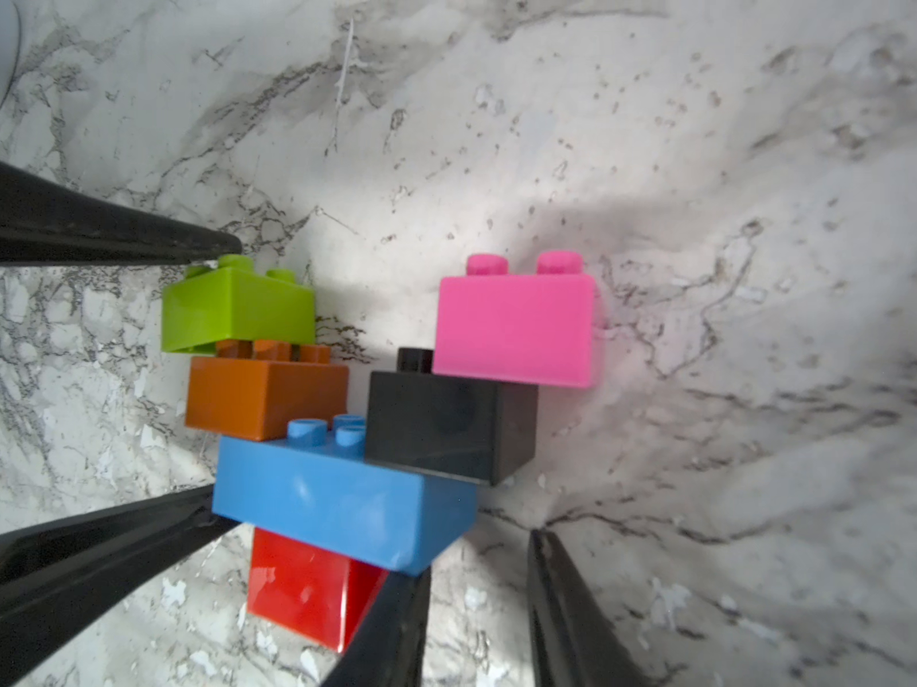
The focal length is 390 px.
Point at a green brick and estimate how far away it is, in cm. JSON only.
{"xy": [234, 310], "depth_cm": 10.7}
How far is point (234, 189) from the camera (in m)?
0.16
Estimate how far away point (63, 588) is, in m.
0.09
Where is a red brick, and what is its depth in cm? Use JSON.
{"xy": [305, 588], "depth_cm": 9.5}
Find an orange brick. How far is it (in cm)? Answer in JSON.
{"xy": [258, 393], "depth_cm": 10.0}
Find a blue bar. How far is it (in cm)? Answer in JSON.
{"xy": [335, 505], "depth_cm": 8.5}
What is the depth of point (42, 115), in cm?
23.2
